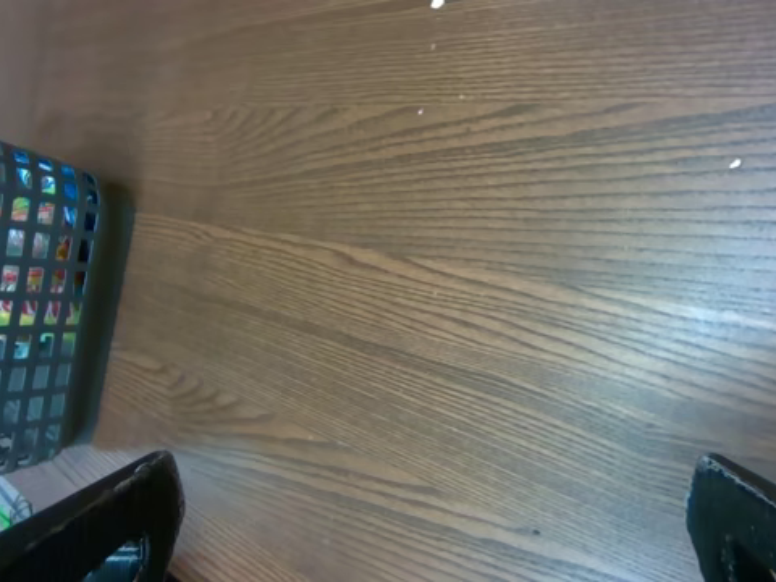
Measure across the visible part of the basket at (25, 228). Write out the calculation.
Actual size ≈ 35.7 cm
Edge pixels: (25, 151), (25, 464)
Size in pixels = 464 − 151 = 313 px
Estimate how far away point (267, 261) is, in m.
0.502
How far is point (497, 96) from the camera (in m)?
0.382
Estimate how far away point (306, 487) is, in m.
0.453
